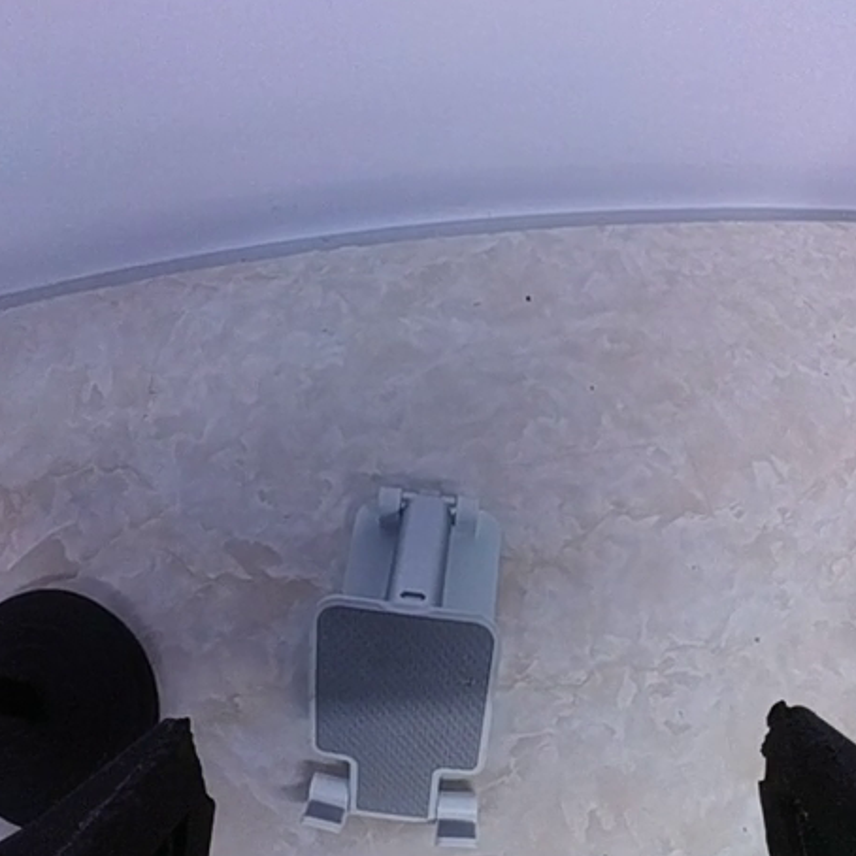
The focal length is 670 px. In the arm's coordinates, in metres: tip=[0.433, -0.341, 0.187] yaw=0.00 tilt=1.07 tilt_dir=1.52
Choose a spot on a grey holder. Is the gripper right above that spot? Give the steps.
Grey holder: at (404, 640)
Going straight down, the gripper lands at: (449, 806)
Offset right in the picture ≈ -0.016 m
Offset up in the picture ≈ 0.054 m
Picture right, in the arm's axes = (cos(yaw), sin(yaw)) = (cos(0.00), sin(0.00)) = (1.000, 0.000)
Picture up, in the arm's axes = (-sin(yaw), cos(yaw)) = (0.000, 1.000)
Move = offset right · picture right + offset up · picture up = -0.016 · (1.000, 0.000) + 0.054 · (0.000, 1.000) = (-0.016, 0.054) m
Target = tip + move = (0.433, -0.341) + (-0.016, 0.054) = (0.417, -0.287) m
Length of the move = √((-0.016)² + 0.054²) = 0.056 m
Lined up (within 0.02 m)? 0.056 ≥ 0.02, so no
